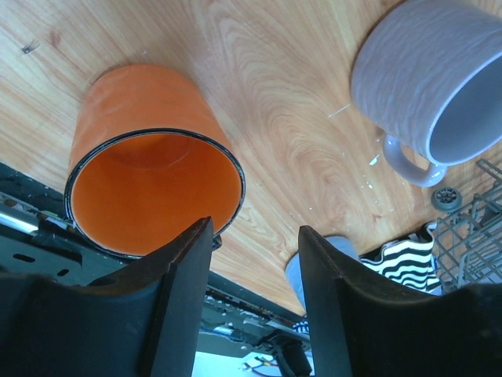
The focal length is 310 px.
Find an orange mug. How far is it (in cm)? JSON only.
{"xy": [154, 166], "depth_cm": 23.3}
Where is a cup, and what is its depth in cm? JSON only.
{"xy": [426, 82], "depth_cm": 18.9}
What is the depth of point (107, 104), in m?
0.148
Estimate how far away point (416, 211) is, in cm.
45.4
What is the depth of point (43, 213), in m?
0.248
